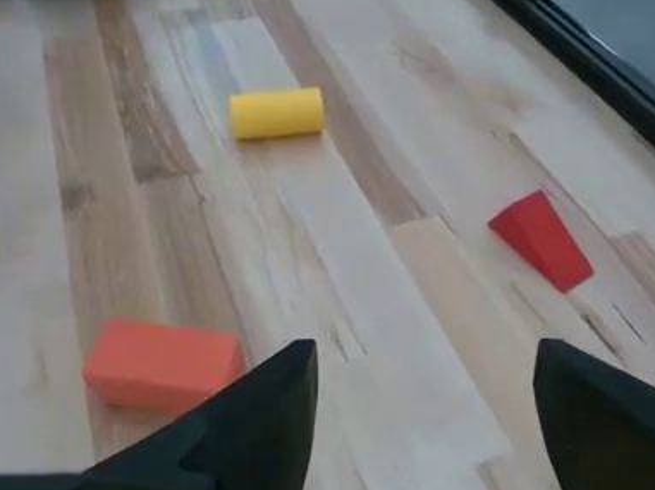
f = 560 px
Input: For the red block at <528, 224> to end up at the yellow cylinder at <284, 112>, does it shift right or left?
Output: left
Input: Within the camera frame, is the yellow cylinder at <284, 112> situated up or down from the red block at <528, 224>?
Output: up
